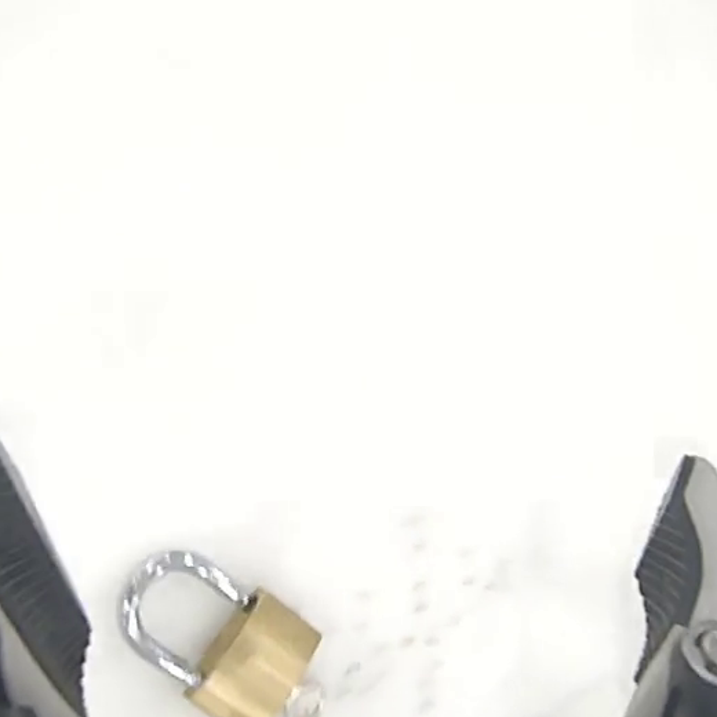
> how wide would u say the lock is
4.4 cm
